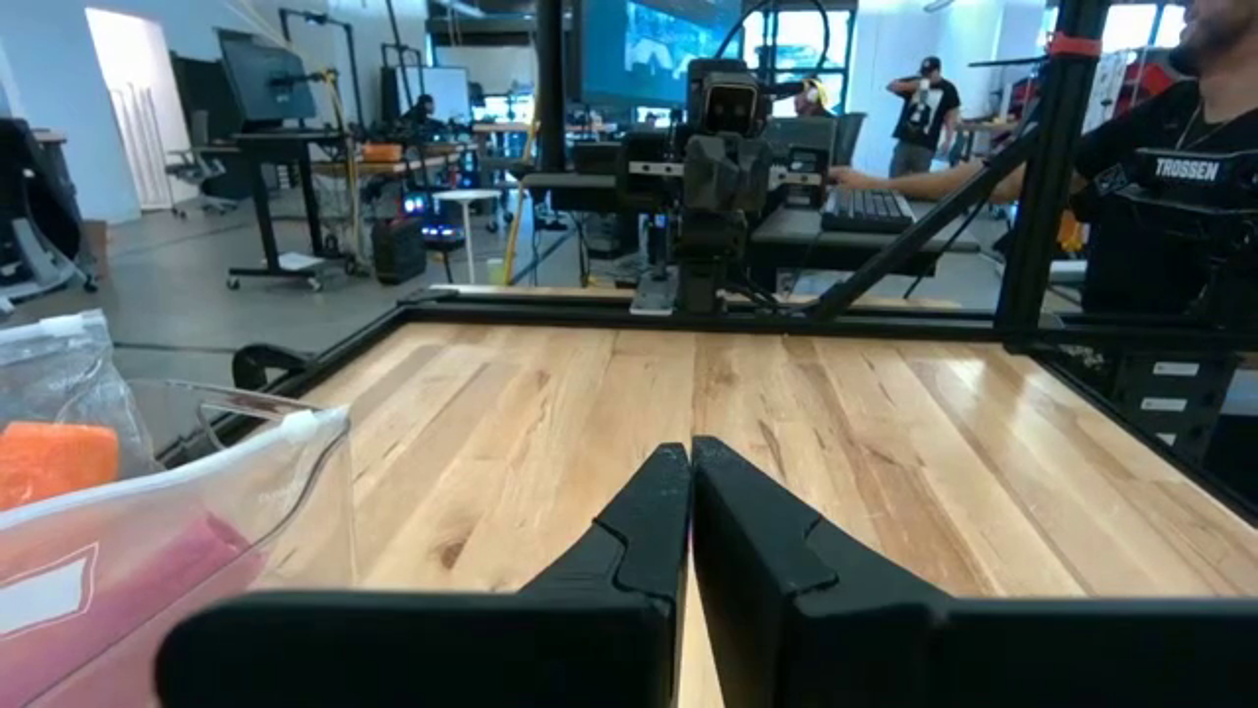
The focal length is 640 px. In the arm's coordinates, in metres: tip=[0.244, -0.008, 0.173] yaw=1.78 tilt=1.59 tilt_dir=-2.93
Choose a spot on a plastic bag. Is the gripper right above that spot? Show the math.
Plastic bag: at (63, 386)
Going straight down, the gripper lands: below the image
Gap right in the image ≈ -0.297 m
Gap up in the image ≈ 0.194 m
Image right, in the arm's axes = (cos(yaw), sin(yaw)) = (cos(1.78), sin(1.78)) = (-0.208, 0.978)
Image up, in the arm's axes = (-sin(yaw), cos(yaw)) = (-0.978, -0.208)
Move = gap right × image right + gap up × image up = -0.297 × (-0.208, 0.978) + 0.194 × (-0.978, -0.208) = (-0.128, -0.331) m
Goal = tip + move = (0.244, -0.008) + (-0.128, -0.331) = (0.116, -0.339) m
Distance to move = √((-0.128)² + (-0.331)²) = 0.355 m
Lined up (within 0.02 m)? 0.355 ≥ 0.02, so no
